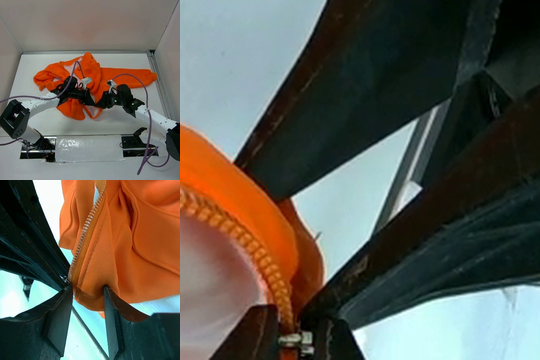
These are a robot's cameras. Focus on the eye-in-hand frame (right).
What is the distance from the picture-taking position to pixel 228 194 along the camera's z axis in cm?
13.6

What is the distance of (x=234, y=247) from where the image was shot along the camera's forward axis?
144mm

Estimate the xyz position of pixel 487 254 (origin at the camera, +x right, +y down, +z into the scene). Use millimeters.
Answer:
(27, 16, 157)

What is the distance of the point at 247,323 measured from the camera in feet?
0.433

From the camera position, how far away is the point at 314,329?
0.467 ft

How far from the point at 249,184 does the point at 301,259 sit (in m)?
0.020

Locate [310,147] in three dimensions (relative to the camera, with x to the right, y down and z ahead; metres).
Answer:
(-0.011, -0.007, 0.166)

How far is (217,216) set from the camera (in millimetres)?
132

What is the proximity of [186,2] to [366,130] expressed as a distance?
161mm

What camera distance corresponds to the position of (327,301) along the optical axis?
0.146 meters

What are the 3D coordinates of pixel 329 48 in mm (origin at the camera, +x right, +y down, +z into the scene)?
(-6, -26, 148)

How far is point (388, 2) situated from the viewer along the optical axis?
0.478ft

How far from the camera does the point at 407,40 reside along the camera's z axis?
0.157m

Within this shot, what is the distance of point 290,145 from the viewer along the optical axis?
16.2 centimetres
